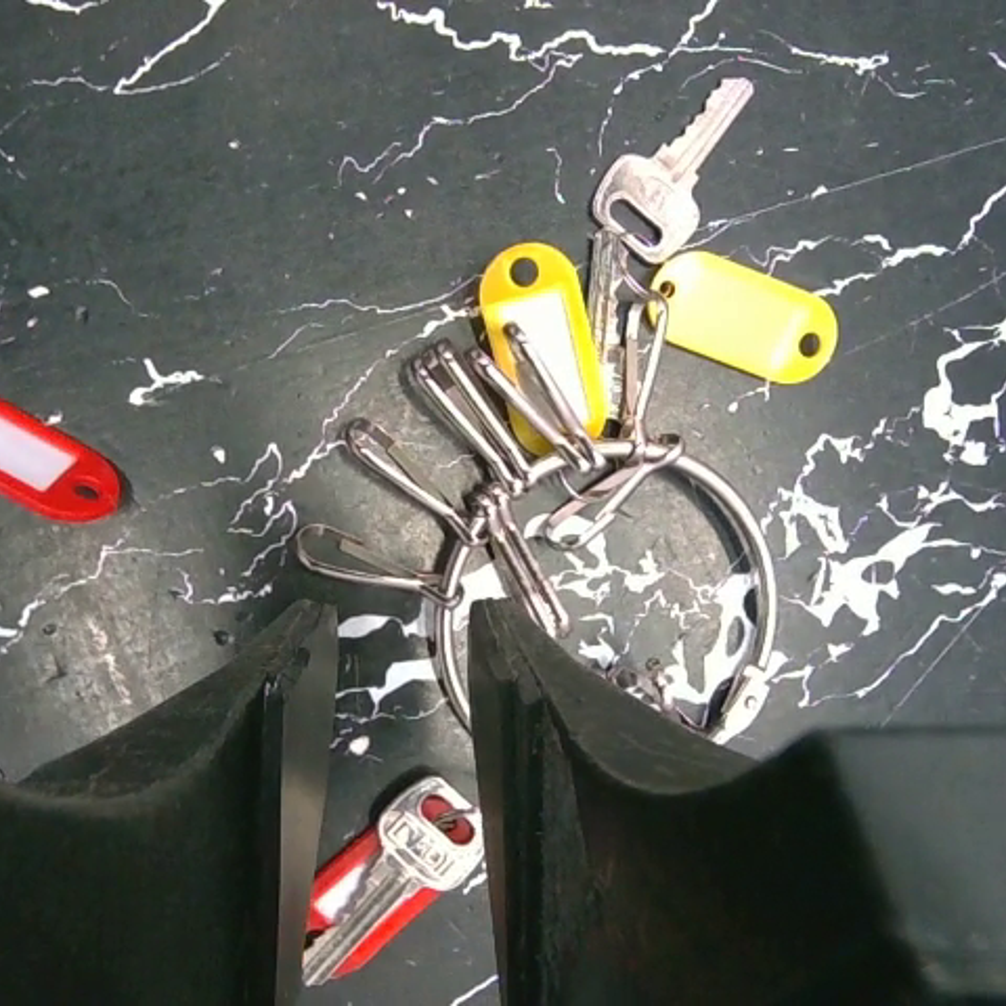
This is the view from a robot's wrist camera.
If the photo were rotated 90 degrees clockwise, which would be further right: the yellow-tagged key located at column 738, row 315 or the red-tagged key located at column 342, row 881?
the yellow-tagged key
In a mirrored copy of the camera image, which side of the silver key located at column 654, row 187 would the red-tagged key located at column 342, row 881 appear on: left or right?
right
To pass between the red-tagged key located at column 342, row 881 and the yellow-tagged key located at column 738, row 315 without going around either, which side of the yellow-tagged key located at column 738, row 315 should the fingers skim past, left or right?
left
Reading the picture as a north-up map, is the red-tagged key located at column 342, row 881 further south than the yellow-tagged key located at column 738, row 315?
yes
